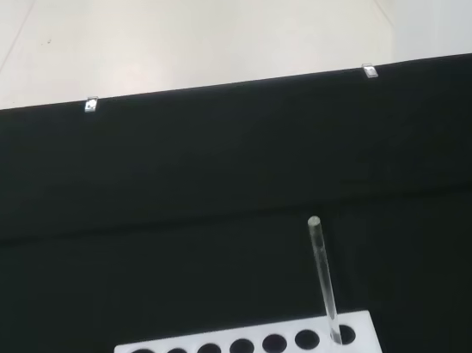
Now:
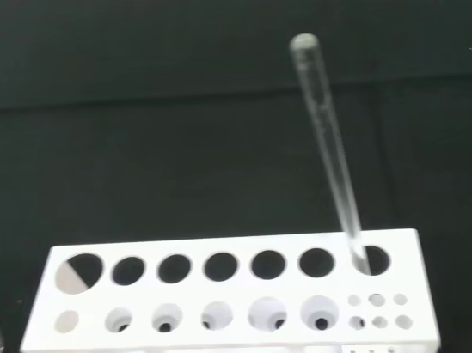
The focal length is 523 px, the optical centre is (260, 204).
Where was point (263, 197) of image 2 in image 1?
[250, 293]
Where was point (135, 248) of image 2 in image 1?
[177, 342]
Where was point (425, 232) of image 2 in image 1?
[371, 311]
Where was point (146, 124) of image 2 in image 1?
[148, 241]
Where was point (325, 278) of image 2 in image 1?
[314, 350]
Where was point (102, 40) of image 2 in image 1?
[99, 174]
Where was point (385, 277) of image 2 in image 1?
[353, 345]
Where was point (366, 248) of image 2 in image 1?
[339, 326]
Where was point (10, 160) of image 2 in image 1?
[37, 279]
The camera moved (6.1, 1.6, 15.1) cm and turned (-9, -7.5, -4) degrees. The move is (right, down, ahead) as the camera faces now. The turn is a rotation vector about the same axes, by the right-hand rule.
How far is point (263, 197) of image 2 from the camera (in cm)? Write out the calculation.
Same point in image 1: (250, 293)
Lens distortion: small
Without the rotation = (250, 293) rotated by (9, 7.5, 4) degrees = (315, 212)
Parallax in x = 315 - 263 = 52 px
Pixels from centre = 315 - 260 = 55 px
Depth = (focal length * move right - pixels from centre * move ahead) / parallax = (523 * 6.1 - 55 * 15.1) / 52 = (3190.3 - 830.5) / 52 = 2359.8 / 52 = 45.4 cm
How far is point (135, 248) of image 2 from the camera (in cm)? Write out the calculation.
Same point in image 1: (177, 342)
Lens distortion: small
Without the rotation = (177, 342) rotated by (9, 7.5, 4) degrees = (241, 252)
Parallax in x = 241 - 135 = 106 px
Pixels from centre = 241 - 260 = -19 px
Depth = (focal length * move right - pixels from centre * move ahead) / parallax = (523 * 6.1 - (-19) * 15.1) / 106 = (3190.3 - (-286.9)) / 106 = 3477.2 / 106 = 32.8 cm
